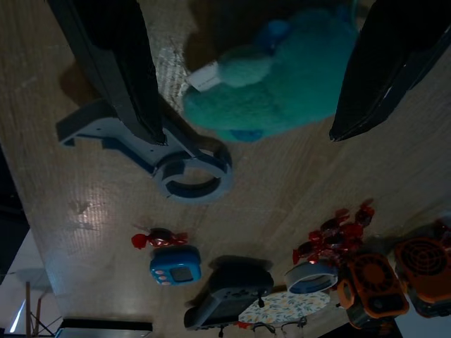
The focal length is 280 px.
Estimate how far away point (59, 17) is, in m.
0.063
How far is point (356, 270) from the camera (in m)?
0.403
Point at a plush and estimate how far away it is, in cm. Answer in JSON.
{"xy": [279, 86], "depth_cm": 14.6}
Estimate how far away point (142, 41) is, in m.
0.080
